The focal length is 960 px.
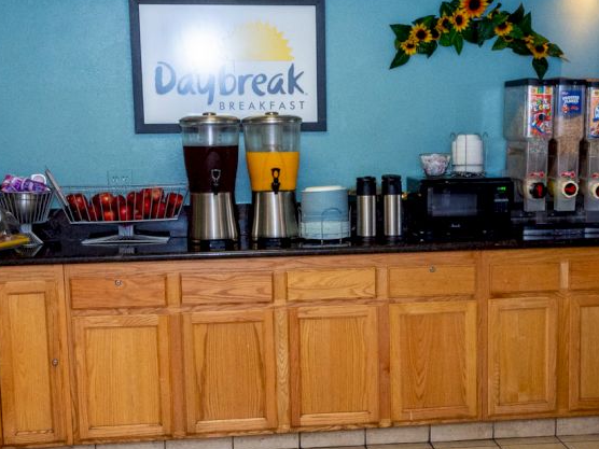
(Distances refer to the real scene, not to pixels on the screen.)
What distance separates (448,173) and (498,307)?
2.54ft

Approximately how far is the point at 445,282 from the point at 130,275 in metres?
1.34

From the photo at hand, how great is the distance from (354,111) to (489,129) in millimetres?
684

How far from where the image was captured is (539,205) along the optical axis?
4.34m

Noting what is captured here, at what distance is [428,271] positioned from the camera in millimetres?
4116

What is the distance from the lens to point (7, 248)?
13.4ft

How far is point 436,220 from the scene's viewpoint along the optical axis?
4.30m

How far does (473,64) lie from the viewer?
473 cm

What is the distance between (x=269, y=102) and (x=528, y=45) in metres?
1.31

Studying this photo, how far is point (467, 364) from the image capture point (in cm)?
418

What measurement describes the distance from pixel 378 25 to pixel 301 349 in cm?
165

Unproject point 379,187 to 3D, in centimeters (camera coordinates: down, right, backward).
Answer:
(-18, 39, -461)

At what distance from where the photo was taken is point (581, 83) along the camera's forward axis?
431cm

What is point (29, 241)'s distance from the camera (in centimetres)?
424

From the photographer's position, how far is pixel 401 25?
4.66 meters

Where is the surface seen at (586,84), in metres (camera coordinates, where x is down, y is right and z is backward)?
(-0.64, 1.31, -4.30)

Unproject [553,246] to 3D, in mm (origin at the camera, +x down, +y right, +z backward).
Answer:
(94, 1113, -4140)

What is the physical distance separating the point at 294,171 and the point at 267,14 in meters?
0.80
